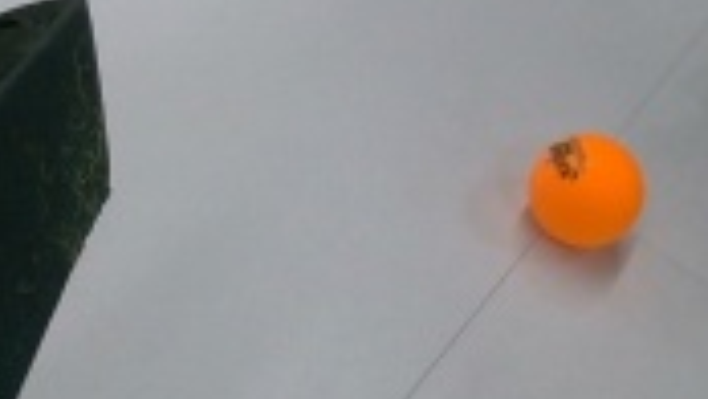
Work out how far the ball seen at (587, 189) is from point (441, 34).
4.8 inches
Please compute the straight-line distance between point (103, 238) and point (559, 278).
6.1 inches
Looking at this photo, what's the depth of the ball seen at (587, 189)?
11.7 inches
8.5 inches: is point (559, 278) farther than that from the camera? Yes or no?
yes
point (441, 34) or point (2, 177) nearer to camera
point (2, 177)
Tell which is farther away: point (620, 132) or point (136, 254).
point (620, 132)
